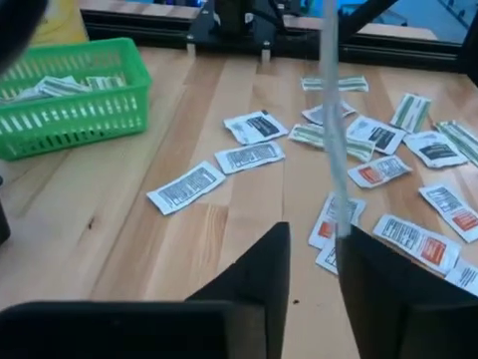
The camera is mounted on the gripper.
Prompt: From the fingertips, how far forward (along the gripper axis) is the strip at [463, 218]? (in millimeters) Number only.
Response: 154

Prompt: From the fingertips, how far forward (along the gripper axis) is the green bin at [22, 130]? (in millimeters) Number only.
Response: 172

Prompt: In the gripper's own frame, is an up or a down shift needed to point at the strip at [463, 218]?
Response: down

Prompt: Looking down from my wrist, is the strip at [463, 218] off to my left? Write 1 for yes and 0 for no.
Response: 0

